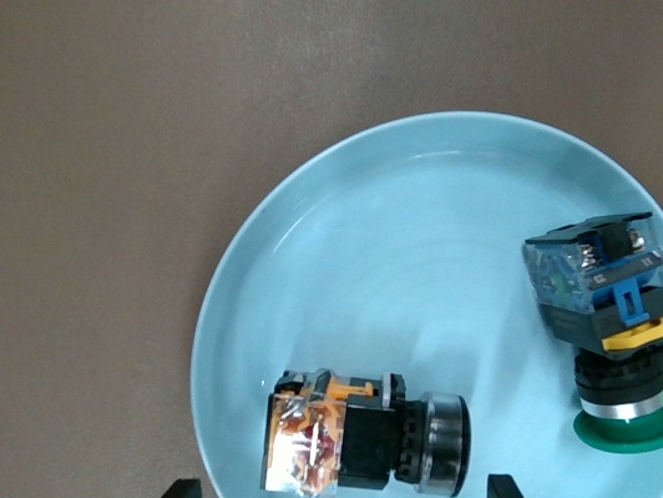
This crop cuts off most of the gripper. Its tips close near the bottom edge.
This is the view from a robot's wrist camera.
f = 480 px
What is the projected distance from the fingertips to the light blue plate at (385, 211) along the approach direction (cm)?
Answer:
~1.9cm
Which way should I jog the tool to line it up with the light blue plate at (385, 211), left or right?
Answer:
Right
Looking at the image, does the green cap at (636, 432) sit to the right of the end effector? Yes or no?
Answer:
Yes
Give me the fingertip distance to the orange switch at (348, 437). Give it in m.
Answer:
~0.022m
